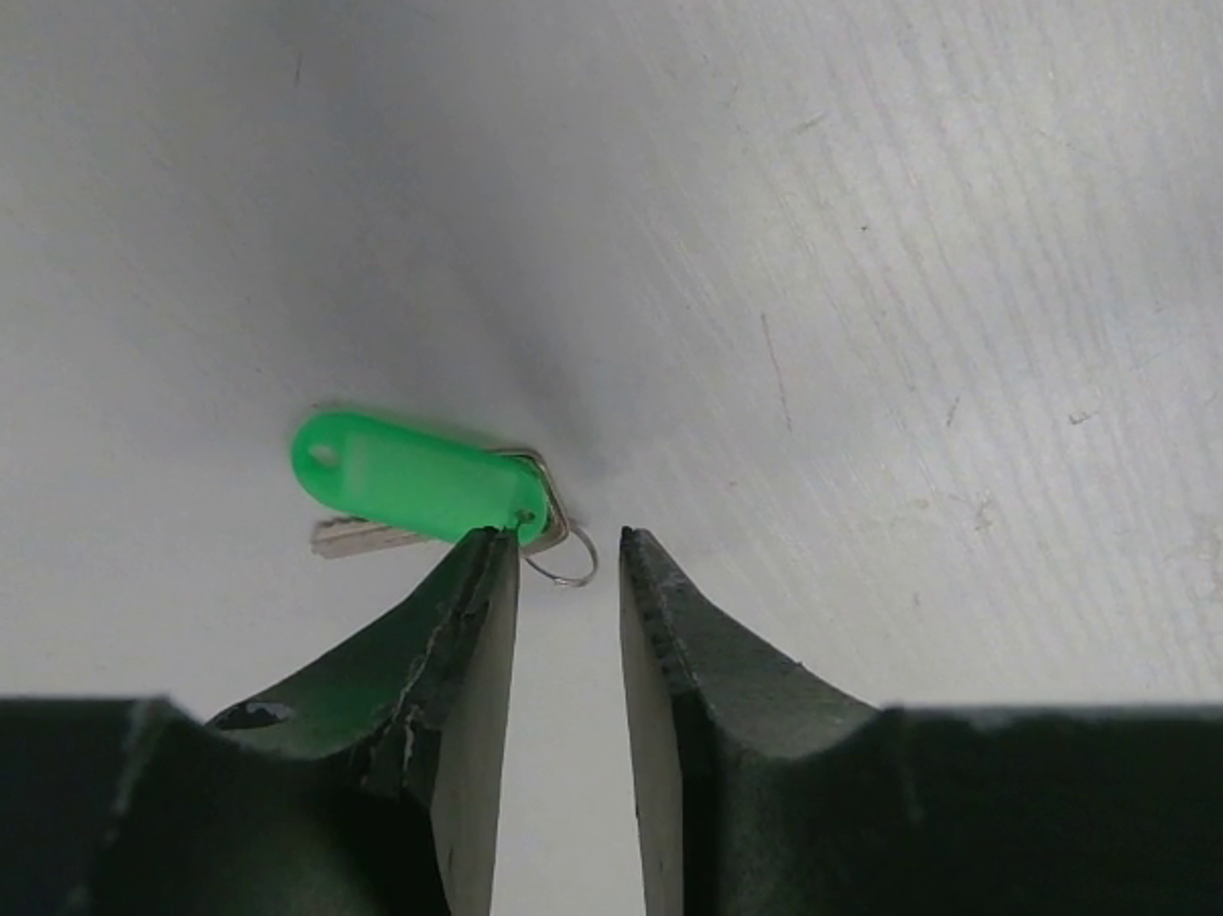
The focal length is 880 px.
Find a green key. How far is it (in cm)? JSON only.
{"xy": [399, 478], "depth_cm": 16.3}
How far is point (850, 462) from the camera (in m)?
0.158
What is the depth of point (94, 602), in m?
0.204
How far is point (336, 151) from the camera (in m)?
0.131
